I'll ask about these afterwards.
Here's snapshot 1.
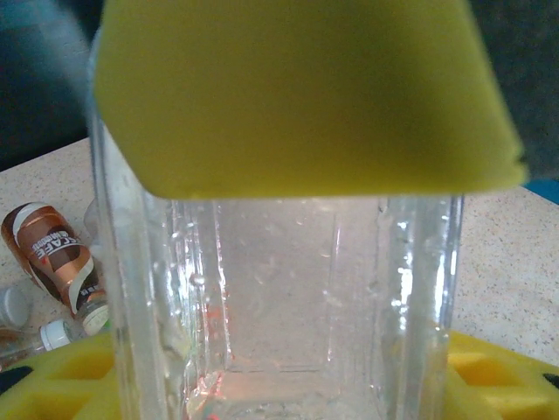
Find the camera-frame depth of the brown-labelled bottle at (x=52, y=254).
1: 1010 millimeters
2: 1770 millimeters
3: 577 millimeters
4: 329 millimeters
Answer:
4
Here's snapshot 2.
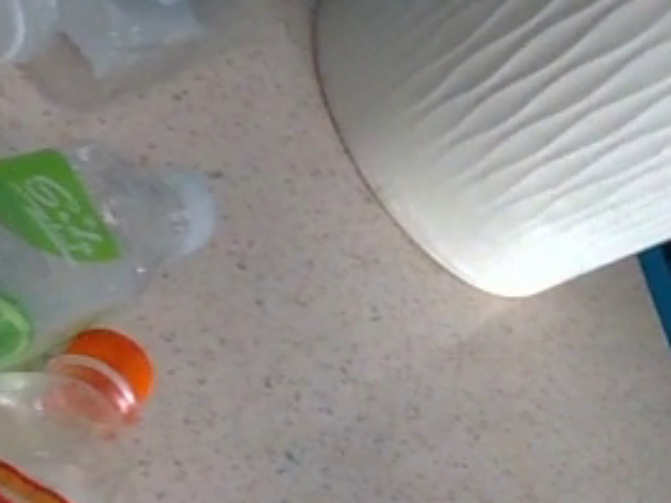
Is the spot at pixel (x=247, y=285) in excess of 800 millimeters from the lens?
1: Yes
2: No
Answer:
2
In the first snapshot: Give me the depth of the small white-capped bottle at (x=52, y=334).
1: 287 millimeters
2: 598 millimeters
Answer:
1
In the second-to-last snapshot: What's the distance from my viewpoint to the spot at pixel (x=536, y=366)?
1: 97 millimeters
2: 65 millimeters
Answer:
2
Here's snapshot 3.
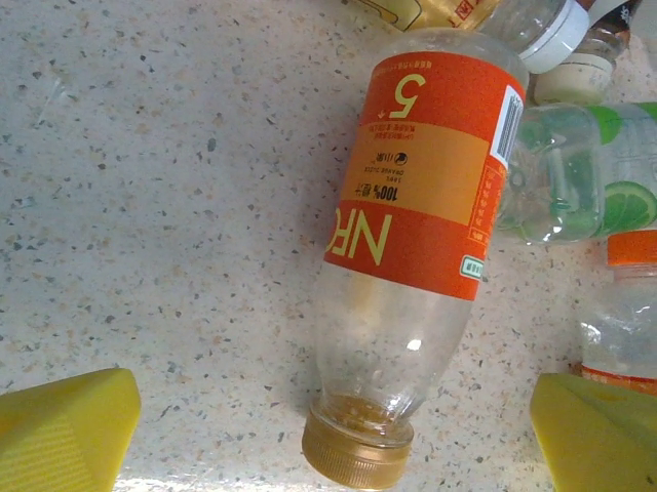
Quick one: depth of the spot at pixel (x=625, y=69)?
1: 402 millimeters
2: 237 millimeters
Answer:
2
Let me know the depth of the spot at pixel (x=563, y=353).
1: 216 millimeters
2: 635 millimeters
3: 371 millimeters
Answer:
1
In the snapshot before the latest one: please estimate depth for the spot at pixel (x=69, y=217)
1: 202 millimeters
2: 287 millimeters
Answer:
2
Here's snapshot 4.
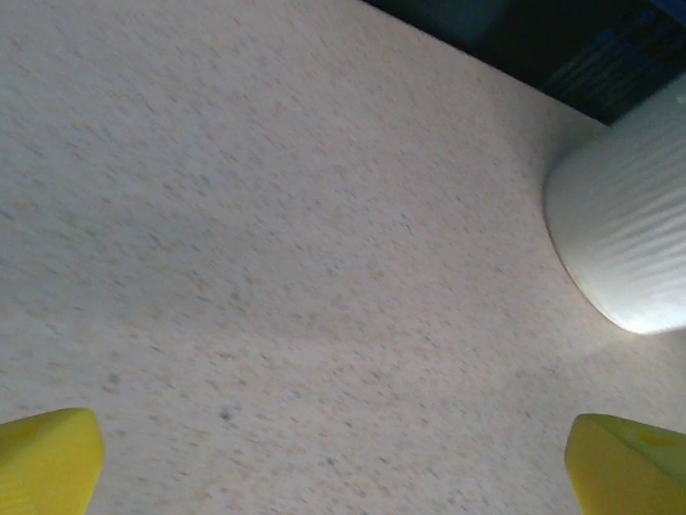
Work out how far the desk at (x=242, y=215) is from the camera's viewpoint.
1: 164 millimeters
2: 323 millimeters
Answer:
2
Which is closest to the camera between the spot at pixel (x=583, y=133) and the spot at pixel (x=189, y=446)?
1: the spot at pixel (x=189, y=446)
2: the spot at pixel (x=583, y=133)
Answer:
1
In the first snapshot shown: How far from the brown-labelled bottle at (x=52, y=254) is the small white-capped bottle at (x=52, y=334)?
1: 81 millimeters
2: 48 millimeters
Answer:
1
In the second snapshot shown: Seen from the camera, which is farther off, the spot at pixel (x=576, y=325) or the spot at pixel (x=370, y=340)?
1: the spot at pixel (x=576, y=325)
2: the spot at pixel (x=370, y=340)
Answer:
1
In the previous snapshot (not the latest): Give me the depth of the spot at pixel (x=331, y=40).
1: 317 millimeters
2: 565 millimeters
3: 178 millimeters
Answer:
3
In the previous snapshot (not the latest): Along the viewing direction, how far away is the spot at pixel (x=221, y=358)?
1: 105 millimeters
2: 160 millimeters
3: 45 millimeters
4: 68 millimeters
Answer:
2
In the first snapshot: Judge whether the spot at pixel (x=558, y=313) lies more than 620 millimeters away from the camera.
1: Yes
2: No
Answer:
2
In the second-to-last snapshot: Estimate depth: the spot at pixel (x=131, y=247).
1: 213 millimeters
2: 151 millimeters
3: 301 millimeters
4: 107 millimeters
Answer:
2
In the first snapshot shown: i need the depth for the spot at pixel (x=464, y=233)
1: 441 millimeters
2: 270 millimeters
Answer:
1
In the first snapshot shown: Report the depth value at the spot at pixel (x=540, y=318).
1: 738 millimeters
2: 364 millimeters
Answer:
2
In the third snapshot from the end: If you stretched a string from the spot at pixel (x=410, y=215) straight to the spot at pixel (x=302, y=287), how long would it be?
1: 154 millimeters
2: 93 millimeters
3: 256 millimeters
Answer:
2
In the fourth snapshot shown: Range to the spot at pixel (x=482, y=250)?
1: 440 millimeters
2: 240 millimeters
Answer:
1
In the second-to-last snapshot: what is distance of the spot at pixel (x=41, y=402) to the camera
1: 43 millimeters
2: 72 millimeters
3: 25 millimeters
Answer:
2
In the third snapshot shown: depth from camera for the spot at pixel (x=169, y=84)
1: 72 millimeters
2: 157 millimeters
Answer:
2
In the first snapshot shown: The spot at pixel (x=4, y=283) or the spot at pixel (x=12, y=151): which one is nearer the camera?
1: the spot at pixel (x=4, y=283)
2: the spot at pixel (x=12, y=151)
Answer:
1
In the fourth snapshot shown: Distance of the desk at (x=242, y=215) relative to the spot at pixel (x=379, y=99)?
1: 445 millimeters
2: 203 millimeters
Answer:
2
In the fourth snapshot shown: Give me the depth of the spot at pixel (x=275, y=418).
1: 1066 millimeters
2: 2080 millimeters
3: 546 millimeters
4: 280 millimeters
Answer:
4
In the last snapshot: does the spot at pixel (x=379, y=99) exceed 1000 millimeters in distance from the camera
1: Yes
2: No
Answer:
2
